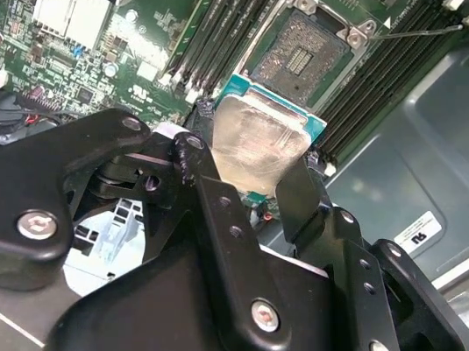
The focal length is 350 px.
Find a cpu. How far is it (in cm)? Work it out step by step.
Location: (259, 134)
Endpoints: (214, 115), (292, 162)
Span in pixels = sqrt((292 - 214)^2 + (162 - 115)^2) = 91 px
True span: about 4.0 cm
Depth = focal length * true span / span in pixels = 350 * 4.0 / 91 = 15.4 cm
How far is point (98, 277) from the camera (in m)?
0.290
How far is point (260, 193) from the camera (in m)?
0.163
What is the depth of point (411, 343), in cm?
9.2
